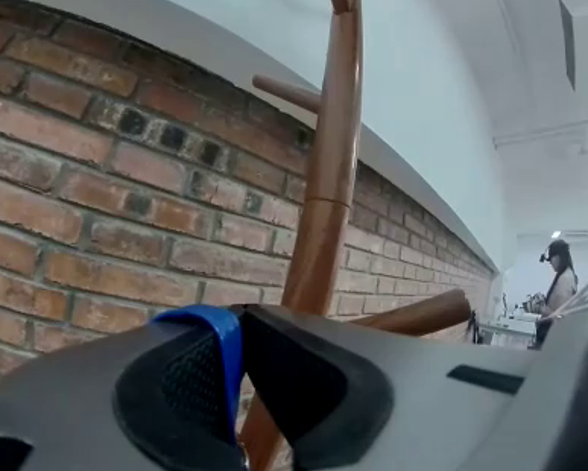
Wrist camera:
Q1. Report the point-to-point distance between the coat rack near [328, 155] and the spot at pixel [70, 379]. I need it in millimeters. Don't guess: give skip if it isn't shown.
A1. 160

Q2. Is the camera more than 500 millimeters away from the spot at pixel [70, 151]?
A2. nope

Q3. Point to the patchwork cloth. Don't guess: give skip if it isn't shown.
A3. skip

